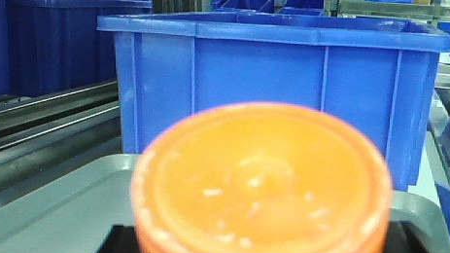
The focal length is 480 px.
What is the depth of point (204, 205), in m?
0.08
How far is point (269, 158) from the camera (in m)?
0.09
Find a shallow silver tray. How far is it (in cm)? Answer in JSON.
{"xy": [52, 218], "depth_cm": 42.0}
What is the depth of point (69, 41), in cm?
89.2
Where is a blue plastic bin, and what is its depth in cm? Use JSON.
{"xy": [275, 72], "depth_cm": 49.3}
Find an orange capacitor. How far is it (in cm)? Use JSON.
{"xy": [260, 229], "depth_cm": 7.6}
